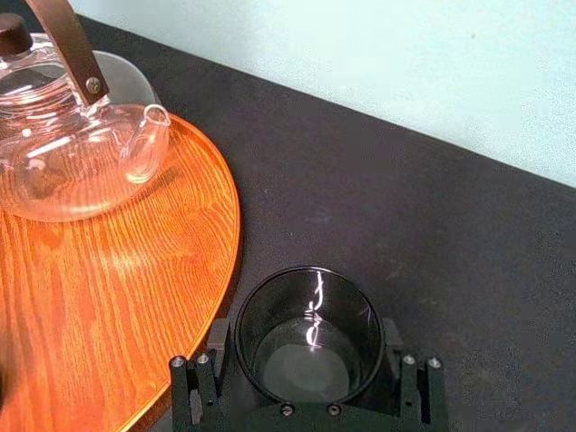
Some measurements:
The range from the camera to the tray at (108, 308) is 0.226 m.
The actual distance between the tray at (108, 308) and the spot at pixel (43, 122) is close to 0.122 m.
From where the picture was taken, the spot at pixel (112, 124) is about 0.237 m away.
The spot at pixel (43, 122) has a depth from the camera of 0.222 m.
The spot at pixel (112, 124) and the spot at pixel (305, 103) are 0.193 m apart.
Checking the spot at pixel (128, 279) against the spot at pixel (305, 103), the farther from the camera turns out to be the spot at pixel (305, 103).
